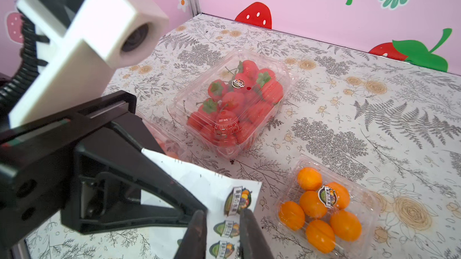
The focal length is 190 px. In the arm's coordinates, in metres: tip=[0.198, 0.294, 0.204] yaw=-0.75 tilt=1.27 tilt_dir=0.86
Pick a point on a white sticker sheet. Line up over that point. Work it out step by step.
White sticker sheet: pixel (203, 185)
Where the gripper would land: (231, 250)
Error right in the picture: about -0.011 m
Error up in the picture: about 0.018 m
Picture right, in the arm's axes = (cos(yaw), sin(yaw)) = (cos(-0.75), sin(-0.75)) = (0.732, -0.682)
Picture up, in the arm's axes = (-sin(yaw), cos(yaw)) = (0.682, 0.732)
Move = error right * picture right + error up * picture up = -0.011 * (0.732, -0.682) + 0.018 * (0.682, 0.732) = (0.004, 0.021) m
Goal = tip + move = (0.198, 0.294) + (0.004, 0.021) = (0.202, 0.315) m
Length of the move = sqrt(0.004^2 + 0.021^2) = 0.021 m
Lined up already (within 0.02 m)? 0.021 >= 0.02, so no
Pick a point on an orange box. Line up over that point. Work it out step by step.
Orange box: pixel (324, 212)
Where the gripper would land: (231, 250)
Error right in the picture: about 0.109 m
Error up in the picture: about 0.059 m
Picture right, in the arm's axes = (cos(yaw), sin(yaw)) = (cos(-0.75), sin(-0.75)) = (0.732, -0.682)
Picture up, in the arm's axes = (-sin(yaw), cos(yaw)) = (0.682, 0.732)
Move = error right * picture right + error up * picture up = 0.109 * (0.732, -0.682) + 0.059 * (0.682, 0.732) = (0.120, -0.031) m
Goal = tip + move = (0.198, 0.294) + (0.120, -0.031) = (0.318, 0.263) m
Length of the move = sqrt(0.120^2 + (-0.031)^2) = 0.124 m
Lined up already (within 0.02 m)? 0.124 >= 0.02, so no
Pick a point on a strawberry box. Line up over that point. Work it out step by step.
Strawberry box: pixel (236, 106)
Where the gripper would land: (231, 250)
Error right in the picture: about 0.008 m
Error up in the picture: about 0.213 m
Picture right, in the arm's axes = (cos(yaw), sin(yaw)) = (cos(-0.75), sin(-0.75)) = (0.732, -0.682)
Picture up, in the arm's axes = (-sin(yaw), cos(yaw)) = (0.682, 0.732)
Move = error right * picture right + error up * picture up = 0.008 * (0.732, -0.682) + 0.213 * (0.682, 0.732) = (0.151, 0.150) m
Goal = tip + move = (0.198, 0.294) + (0.151, 0.150) = (0.349, 0.444) m
Length of the move = sqrt(0.151^2 + 0.150^2) = 0.213 m
Lined up already (within 0.02 m)? 0.213 >= 0.02, so no
